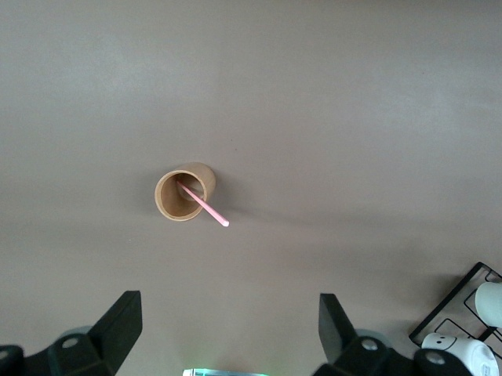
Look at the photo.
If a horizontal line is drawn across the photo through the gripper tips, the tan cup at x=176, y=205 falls above it.
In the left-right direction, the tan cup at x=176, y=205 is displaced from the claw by 12 centimeters to the left.
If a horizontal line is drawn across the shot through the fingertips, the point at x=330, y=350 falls below it.
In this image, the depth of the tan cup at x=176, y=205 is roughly 53 centimeters.
